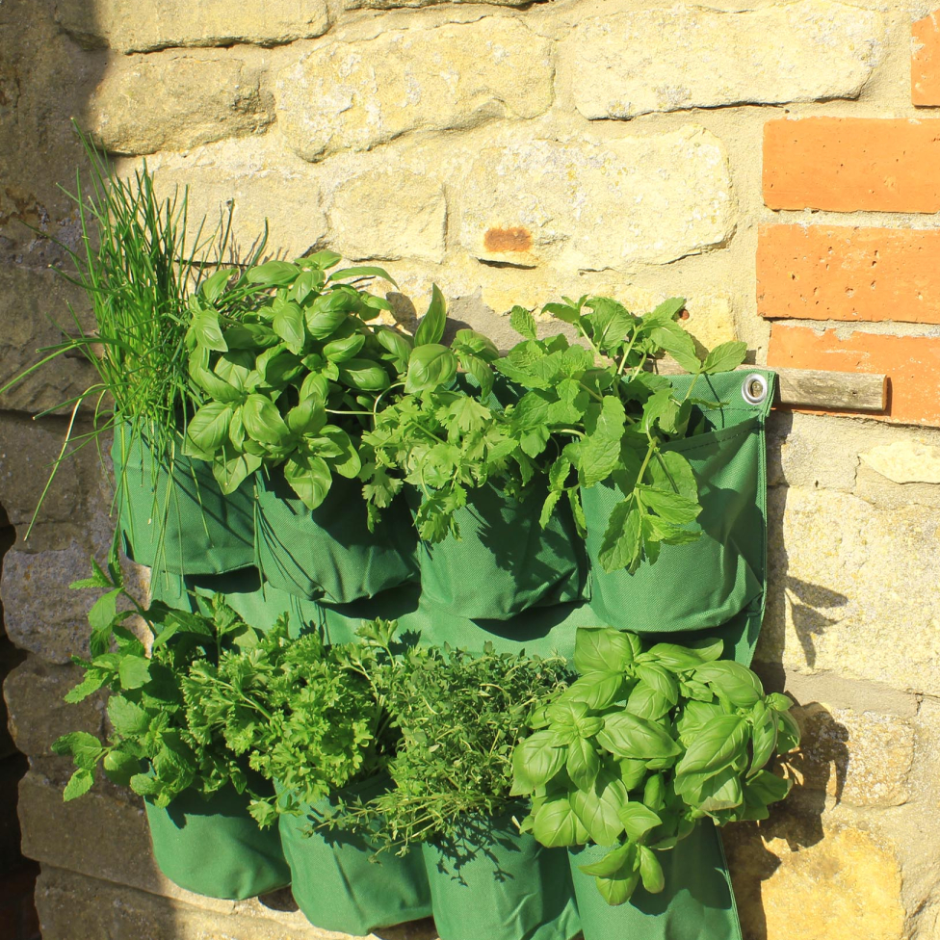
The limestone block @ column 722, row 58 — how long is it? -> I'd guess 0.24 m.
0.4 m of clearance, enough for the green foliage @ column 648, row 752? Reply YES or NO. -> YES.
